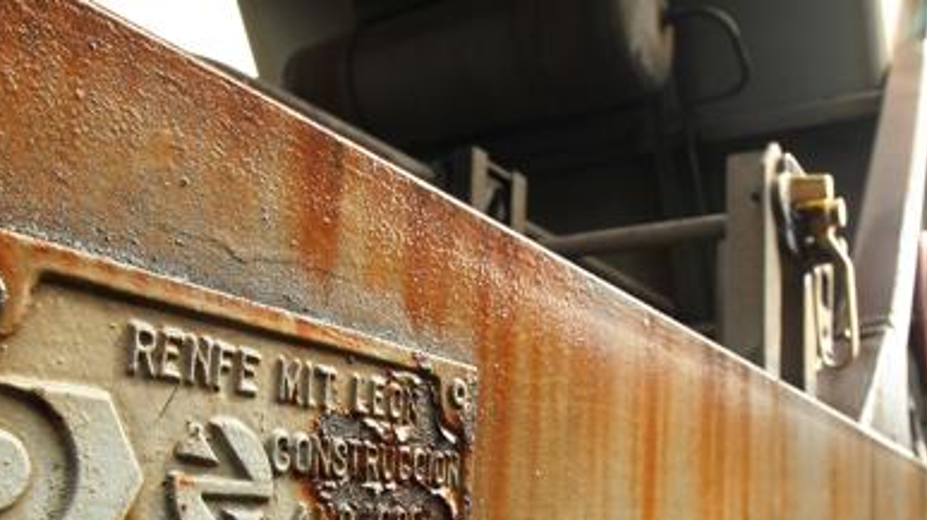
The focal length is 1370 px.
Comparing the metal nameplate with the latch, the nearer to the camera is the metal nameplate.
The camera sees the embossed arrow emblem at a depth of 0.522 m.
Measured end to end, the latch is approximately 0.236 m.
